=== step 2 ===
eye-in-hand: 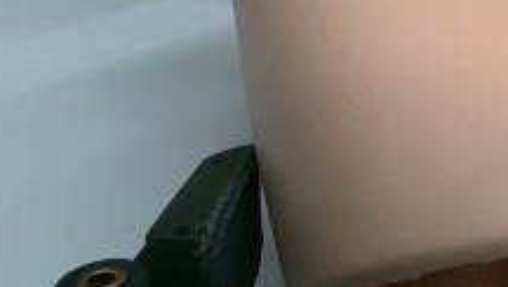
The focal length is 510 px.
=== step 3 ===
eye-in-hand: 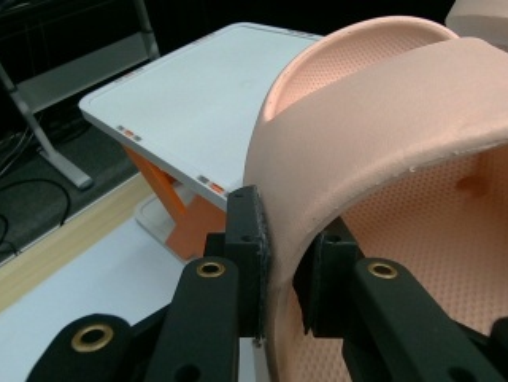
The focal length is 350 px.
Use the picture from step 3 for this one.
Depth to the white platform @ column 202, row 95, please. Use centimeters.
31.7
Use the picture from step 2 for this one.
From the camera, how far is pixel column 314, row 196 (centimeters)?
7.5
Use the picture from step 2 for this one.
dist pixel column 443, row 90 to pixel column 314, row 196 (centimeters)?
2.4
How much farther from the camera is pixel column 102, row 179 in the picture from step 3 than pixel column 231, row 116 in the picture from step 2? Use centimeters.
140.9
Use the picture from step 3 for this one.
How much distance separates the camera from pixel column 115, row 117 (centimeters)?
30.7
